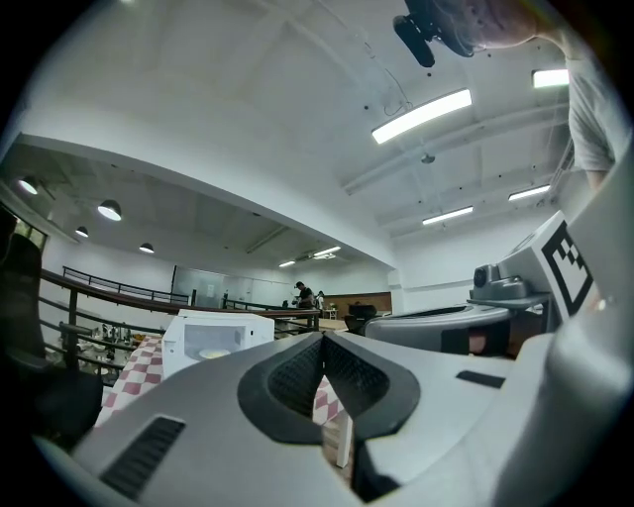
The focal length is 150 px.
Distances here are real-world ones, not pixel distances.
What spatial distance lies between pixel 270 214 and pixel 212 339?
1.498 meters

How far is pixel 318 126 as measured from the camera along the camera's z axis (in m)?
1.935

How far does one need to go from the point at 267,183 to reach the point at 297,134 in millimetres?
1194

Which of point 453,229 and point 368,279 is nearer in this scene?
point 453,229

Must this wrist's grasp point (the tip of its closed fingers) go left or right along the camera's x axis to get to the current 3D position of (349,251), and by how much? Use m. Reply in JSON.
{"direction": "right", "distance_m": 0.584}

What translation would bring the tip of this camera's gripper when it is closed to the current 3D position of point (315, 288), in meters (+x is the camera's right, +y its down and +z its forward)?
(-0.188, 1.260, 5.805)

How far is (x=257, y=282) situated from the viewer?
5.310m

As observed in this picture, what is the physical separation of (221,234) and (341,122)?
449.9cm

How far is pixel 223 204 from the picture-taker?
120.70 inches

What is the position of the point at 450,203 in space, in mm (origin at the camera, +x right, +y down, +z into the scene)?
(3291, -1333, 2970)

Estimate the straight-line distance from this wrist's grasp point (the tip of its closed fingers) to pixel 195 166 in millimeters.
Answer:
1846

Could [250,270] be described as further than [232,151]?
Yes

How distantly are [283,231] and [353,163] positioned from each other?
2551 millimetres

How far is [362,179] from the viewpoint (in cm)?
275.6

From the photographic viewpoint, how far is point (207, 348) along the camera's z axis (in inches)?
21.73

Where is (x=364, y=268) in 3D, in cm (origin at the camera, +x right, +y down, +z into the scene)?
(158.7, 46.4, 526.5)

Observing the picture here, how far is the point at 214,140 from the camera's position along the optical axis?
125.7 centimetres

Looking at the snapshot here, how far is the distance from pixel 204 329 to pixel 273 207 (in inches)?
58.27

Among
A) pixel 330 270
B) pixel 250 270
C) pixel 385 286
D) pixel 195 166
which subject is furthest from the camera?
pixel 330 270

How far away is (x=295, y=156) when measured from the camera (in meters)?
2.162

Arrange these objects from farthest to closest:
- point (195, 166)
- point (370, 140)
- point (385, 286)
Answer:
point (385, 286), point (370, 140), point (195, 166)

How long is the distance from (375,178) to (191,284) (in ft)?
20.201

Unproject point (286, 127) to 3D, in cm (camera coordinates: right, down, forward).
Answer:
(-53.4, -207.6, 194.1)

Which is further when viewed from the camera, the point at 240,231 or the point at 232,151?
the point at 240,231

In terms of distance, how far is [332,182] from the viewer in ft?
9.006

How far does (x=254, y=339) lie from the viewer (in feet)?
2.075

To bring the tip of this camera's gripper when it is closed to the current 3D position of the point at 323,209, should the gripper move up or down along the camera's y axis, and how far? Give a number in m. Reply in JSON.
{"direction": "up", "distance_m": 0.828}
